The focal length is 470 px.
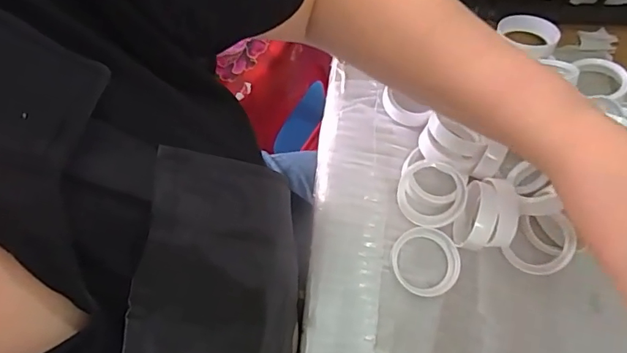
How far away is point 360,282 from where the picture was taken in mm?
376

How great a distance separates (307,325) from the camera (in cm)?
37.0

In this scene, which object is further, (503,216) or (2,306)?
(503,216)

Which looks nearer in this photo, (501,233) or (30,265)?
(30,265)

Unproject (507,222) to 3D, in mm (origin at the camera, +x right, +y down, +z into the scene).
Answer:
(145, 35, 352)

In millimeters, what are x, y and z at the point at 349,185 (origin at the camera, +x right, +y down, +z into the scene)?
(31, 8, 401)

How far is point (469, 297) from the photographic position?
37.1cm

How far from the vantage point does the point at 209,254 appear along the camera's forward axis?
8.62 inches

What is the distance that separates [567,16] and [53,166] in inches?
17.93

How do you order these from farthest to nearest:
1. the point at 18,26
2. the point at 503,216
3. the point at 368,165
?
the point at 368,165
the point at 503,216
the point at 18,26

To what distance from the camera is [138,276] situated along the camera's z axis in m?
0.191

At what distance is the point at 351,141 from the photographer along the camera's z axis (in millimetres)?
416

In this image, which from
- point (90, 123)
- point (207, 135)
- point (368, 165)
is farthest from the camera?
point (368, 165)

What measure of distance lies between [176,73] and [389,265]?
0.766ft

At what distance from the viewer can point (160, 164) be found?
209 millimetres

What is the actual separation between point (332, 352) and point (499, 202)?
17.0 cm

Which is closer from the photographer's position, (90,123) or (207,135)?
(90,123)

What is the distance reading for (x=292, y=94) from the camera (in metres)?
0.801

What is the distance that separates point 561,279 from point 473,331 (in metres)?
0.082

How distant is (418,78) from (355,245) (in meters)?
0.153

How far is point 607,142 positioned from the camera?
8.76 inches

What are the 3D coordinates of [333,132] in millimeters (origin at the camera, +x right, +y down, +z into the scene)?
(18, -40, 421)
